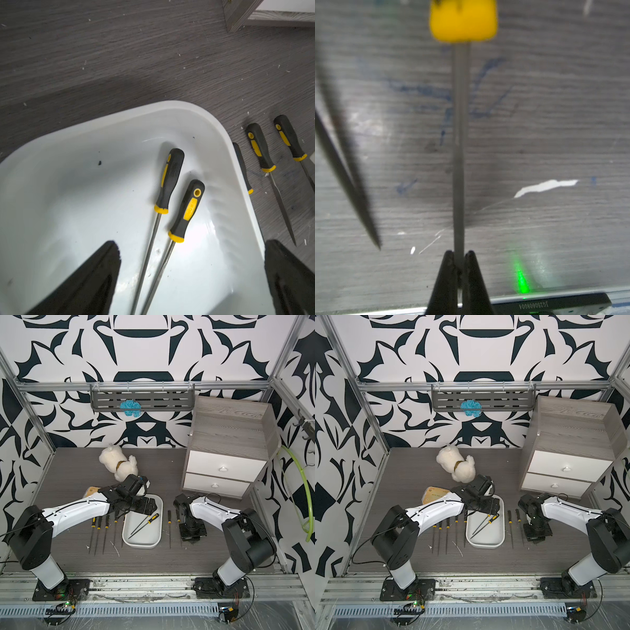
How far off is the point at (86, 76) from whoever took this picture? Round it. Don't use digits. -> eighteen centimetres
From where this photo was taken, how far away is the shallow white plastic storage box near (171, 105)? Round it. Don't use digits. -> twelve centimetres
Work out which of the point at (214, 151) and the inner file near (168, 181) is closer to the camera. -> the point at (214, 151)
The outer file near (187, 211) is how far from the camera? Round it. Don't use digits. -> seventeen centimetres
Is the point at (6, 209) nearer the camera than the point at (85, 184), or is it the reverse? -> the point at (6, 209)
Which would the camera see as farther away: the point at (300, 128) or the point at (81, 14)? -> the point at (300, 128)
